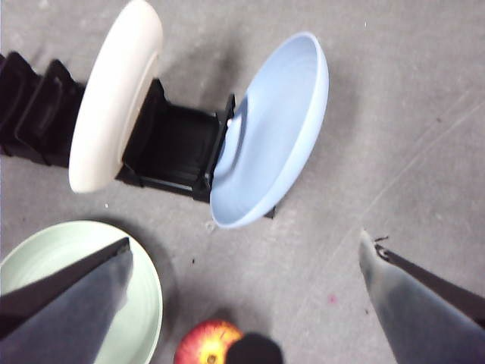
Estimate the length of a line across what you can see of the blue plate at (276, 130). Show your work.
True size ≈ 17.6 cm
Edge pixels: (220, 227), (319, 45)
Size in the image = √((319 - 220)² + (227 - 45)²) = 207 px
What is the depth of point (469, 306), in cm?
8.4
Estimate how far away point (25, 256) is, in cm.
38.2
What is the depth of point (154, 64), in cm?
33.3
